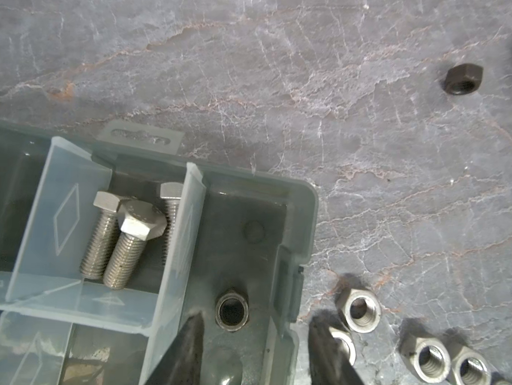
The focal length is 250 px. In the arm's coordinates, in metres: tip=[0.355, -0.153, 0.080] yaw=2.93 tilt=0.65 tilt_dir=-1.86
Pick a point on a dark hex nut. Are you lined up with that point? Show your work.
Dark hex nut: at (232, 310)
Where the gripper would land if lowered straight down: (246, 288)
Gap right in the image ≈ -0.009 m
Gap up in the image ≈ -0.011 m
Image right, in the arm's axes = (cos(yaw), sin(yaw)) = (cos(2.93), sin(2.93)) = (-0.978, 0.210)
Image up, in the arm's axes = (-sin(yaw), cos(yaw)) = (-0.210, -0.978)
Move = gap right × image right + gap up × image up = -0.009 × (-0.978, 0.210) + (-0.011) × (-0.210, -0.978) = (0.011, 0.009) m
New position = tip + move = (0.355, -0.153) + (0.011, 0.009) = (0.366, -0.144) m
Length of the move = √(0.011² + 0.009²) = 0.014 m
Lined up (within 0.02 m)? 0.014 < 0.02, so yes
